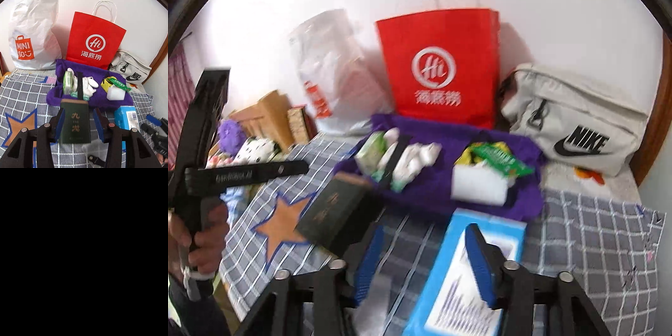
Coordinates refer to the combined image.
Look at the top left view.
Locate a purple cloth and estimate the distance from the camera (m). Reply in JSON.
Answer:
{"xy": [91, 73], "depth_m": 0.396}

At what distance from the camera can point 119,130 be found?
65mm

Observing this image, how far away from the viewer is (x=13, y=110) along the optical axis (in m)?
0.179

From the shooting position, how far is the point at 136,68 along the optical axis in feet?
1.324

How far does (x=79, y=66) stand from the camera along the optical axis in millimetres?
379

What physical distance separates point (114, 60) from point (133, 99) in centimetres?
24.8

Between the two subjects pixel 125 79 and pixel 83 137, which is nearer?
pixel 83 137

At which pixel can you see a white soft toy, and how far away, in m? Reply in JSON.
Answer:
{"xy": [89, 85], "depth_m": 0.317}

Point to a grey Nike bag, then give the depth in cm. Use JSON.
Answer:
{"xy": [131, 70], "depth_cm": 40.6}

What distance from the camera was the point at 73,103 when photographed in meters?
0.210

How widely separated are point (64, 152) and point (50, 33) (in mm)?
385

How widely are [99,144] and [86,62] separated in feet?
1.176

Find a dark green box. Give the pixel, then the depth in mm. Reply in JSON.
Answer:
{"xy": [75, 122], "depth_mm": 175}

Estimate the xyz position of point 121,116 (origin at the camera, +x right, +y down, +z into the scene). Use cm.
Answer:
(13.4, 11.2, 24.4)

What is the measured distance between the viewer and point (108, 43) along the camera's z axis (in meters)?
0.309

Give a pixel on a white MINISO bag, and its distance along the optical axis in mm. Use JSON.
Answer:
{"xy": [31, 42], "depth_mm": 194}

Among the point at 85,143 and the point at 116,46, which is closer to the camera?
the point at 85,143

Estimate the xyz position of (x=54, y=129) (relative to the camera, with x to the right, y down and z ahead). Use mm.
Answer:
(-30, 47, 67)

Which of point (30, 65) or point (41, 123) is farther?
point (30, 65)

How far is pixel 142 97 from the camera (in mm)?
437

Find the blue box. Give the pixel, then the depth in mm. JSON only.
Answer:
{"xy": [127, 117], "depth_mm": 232}

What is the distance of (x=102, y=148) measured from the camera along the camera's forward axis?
0.192m

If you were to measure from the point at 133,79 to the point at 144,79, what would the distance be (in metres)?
0.120
